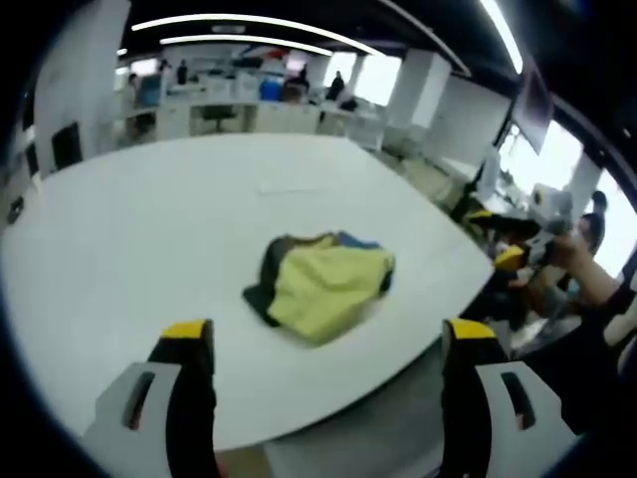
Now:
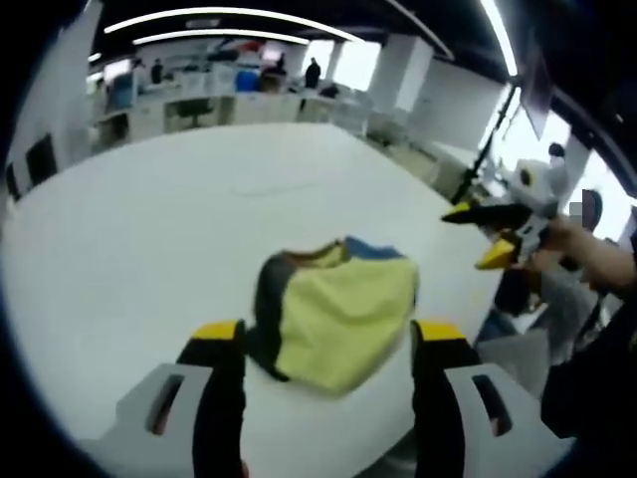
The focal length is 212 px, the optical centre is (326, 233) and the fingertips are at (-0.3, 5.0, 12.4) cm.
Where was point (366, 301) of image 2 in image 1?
[344, 274]
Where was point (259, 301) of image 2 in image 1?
[264, 266]
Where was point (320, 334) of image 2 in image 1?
[306, 293]
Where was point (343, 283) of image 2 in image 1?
[328, 260]
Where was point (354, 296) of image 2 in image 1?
[335, 270]
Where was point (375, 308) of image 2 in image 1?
[351, 280]
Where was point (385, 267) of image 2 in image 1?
[364, 253]
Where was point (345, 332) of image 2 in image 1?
[326, 294]
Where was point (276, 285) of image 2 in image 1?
[277, 255]
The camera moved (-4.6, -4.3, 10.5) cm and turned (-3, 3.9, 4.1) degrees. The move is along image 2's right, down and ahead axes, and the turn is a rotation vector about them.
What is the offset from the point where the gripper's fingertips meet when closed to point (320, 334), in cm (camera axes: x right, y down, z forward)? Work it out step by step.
Match in image 1: (306, 293)
Lens distortion: too large to triangulate
Estimated depth: about 25.4 cm
Right of the camera: about -0.7 cm
Down from the camera: about 13.1 cm
Offset = (right, down, depth) - fingertips = (-0.7, 13.1, 25.4) - (-0.3, 5.0, 12.4) = (-0.4, 8.1, 13.0) cm
If I closed now, would that point be between the fingertips? no
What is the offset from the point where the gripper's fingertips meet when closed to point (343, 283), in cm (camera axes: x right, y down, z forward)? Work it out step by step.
Match in image 1: (328, 260)
Lens distortion: small
Without the rotation = (328, 260) rotated by (3, -3.9, -4.1) degrees = (315, 249)
Disparity in y = 249 - 283 = -34 px
Pixels from centre = 249 - 233 = 16 px
Depth = (focal length * move down - pixels from centre * move ahead) / disparity = (212 * (-4.3) - 16 * 10.5) / (-34) = (-911.6 - 168) / (-34) = -1079.6 / (-34) = 31.8 cm
Right of the camera: about 2.6 cm
Down from the camera: about 7.7 cm
Offset = (right, down, depth) - fingertips = (2.6, 7.7, 31.8) - (-0.3, 5.0, 12.4) = (2.9, 2.7, 19.4) cm
If I closed now, would that point be between the fingertips? no
